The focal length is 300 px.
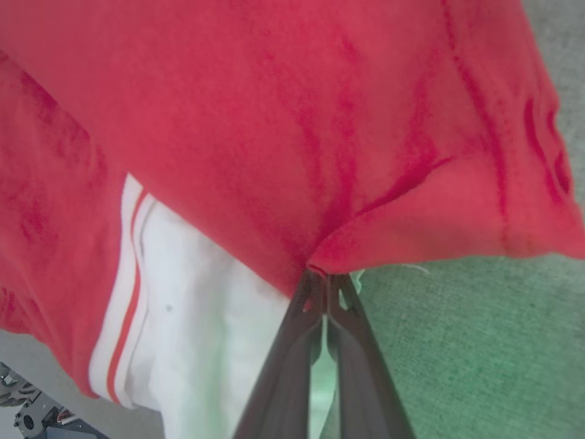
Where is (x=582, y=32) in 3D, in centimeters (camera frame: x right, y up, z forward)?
(7.6, 4.9, 7.1)

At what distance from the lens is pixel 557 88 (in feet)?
0.240

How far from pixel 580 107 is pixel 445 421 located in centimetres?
10.1

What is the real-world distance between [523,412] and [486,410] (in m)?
0.011

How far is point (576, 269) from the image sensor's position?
0.076 m

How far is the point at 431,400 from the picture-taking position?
0.308 ft

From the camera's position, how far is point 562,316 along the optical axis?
79 millimetres

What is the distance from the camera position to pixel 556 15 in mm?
72

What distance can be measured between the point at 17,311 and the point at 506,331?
193mm

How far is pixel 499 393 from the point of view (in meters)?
0.087

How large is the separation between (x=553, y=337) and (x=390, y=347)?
1.84 inches

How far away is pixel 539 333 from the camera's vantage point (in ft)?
0.266

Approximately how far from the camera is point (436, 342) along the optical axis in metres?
0.091

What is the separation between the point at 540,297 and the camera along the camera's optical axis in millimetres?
80

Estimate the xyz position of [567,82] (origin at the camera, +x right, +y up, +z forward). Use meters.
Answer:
(0.073, 0.036, 0.073)

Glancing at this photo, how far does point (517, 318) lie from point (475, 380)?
0.024 meters

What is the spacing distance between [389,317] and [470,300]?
0.98 inches

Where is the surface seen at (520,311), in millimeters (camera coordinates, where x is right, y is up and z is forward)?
(66, -27, 82)
